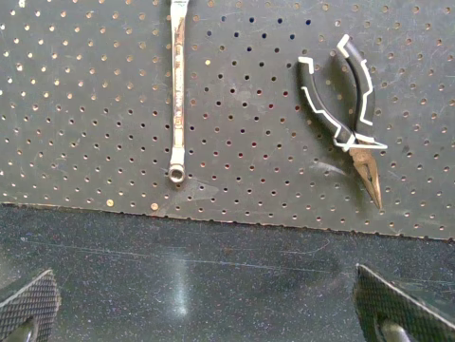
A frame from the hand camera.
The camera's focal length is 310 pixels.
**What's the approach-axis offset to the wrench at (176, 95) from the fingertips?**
23.2 cm

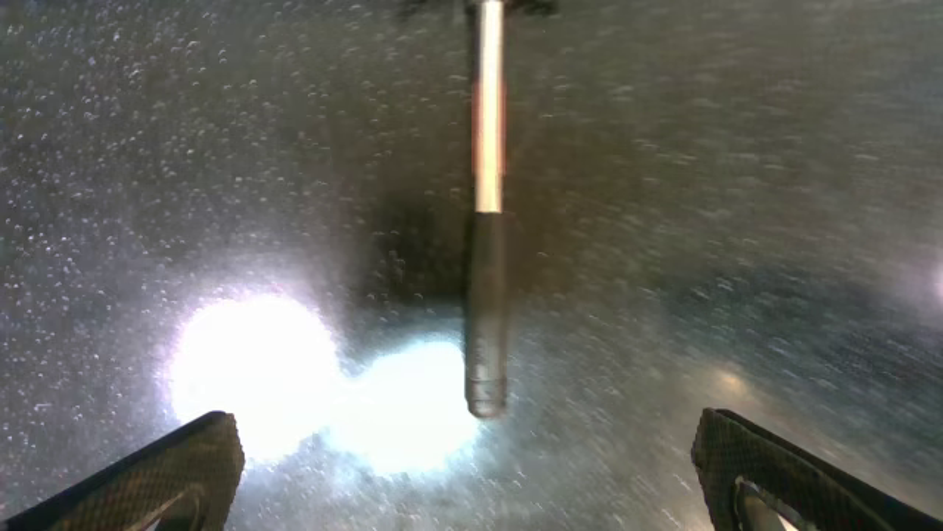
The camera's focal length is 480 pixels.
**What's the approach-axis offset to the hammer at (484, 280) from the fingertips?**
9.0 cm

